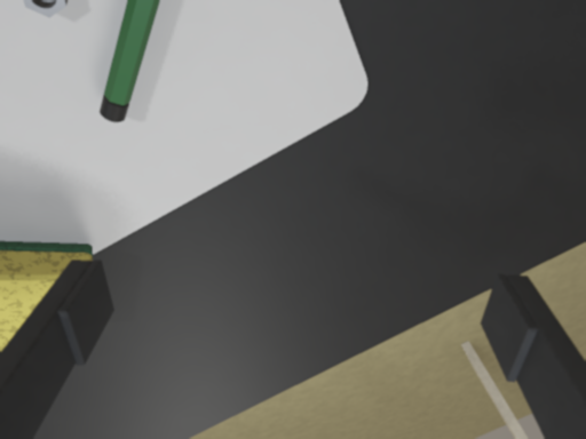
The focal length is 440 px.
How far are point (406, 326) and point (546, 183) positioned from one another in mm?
170

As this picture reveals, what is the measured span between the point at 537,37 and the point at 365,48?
92mm

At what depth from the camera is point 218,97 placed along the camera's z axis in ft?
0.642

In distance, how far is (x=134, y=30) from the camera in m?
0.159

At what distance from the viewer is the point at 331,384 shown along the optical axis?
7.454ft

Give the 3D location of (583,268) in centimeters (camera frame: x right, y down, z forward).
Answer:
(139.1, 23.3, 209.0)

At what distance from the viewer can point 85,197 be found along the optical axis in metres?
0.214

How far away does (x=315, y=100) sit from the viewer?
20.9cm

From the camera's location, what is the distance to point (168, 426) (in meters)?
0.413

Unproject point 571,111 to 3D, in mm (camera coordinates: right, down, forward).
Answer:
(167, -65, 260)

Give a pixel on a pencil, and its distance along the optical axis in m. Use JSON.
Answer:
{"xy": [127, 58], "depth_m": 0.165}

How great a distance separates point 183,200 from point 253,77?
0.251 feet

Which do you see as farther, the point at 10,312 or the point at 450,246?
the point at 450,246

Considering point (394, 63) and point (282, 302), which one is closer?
point (394, 63)

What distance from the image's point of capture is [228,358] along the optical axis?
355 millimetres

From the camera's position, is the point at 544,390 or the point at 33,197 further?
the point at 33,197

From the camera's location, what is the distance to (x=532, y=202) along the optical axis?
31.4 centimetres

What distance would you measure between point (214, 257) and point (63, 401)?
18.7 centimetres
